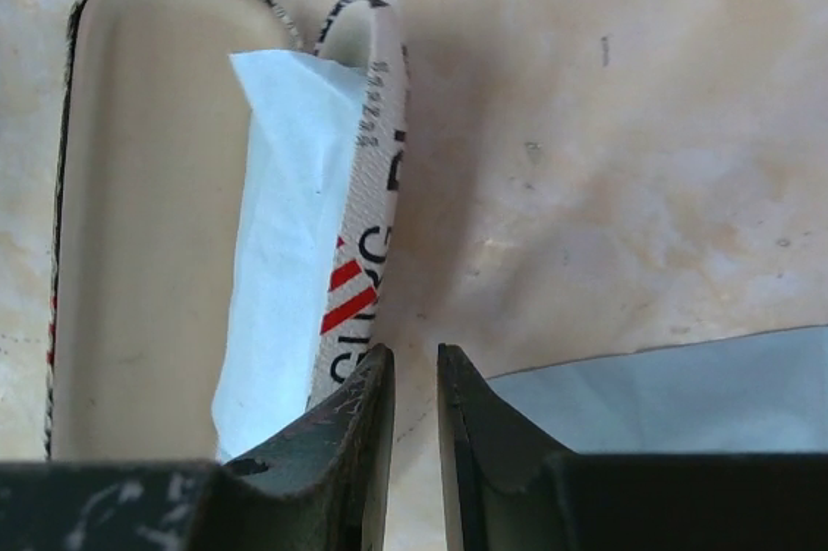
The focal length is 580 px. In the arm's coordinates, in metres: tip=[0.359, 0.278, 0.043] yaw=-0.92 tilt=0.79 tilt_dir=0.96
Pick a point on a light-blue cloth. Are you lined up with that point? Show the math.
Light-blue cloth: at (818, 389)
Spot straight below the gripper: (445, 332)
Offset right in the image ≈ 0.099 m
Offset up in the image ≈ -0.007 m
Image right, in the arm's axes = (cos(yaw), sin(yaw)) = (cos(-0.92), sin(-0.92)) = (0.606, -0.796)
Image up, in the arm's axes = (-sin(yaw), cos(yaw)) = (0.796, 0.606)
Move = offset right × image right + offset up × image up = 0.099 × (0.606, -0.796) + (-0.007) × (0.796, 0.606) = (0.054, -0.083) m
Goal = tip + move = (0.359, 0.278) + (0.054, -0.083) = (0.413, 0.195) m
Distance to move = √(0.054² + (-0.083)²) = 0.099 m
Lined up (within 0.02 m)? 0.099 ≥ 0.02, so no
